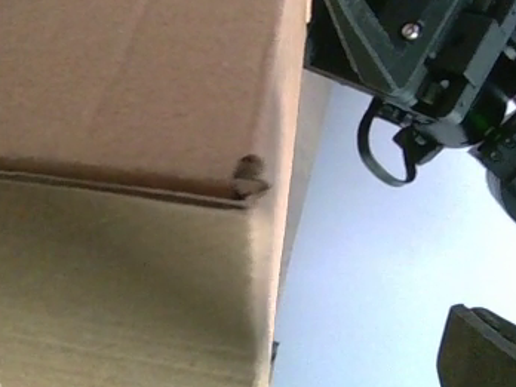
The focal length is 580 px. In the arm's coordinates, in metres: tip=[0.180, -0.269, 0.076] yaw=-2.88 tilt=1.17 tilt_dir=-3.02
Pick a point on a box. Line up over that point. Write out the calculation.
Box: pixel (76, 165)
Where the gripper would land: (189, 344)
Error right in the picture ≈ -0.013 m
Error up in the picture ≈ 0.043 m
Picture right, in the arm's axes = (cos(yaw), sin(yaw)) = (cos(-2.88), sin(-2.88)) = (-0.966, -0.259)
Picture up, in the arm's axes = (-sin(yaw), cos(yaw)) = (0.259, -0.966)
Move = error right × picture right + error up × picture up = -0.013 × (-0.966, -0.259) + 0.043 × (0.259, -0.966) = (0.024, -0.038) m
New position = tip + move = (0.180, -0.269) + (0.024, -0.038) = (0.204, -0.307) m
Distance to move = √(0.024² + (-0.038)²) = 0.045 m
Lined up to begin with (within 0.02 m)? 0.045 ≥ 0.02, so no
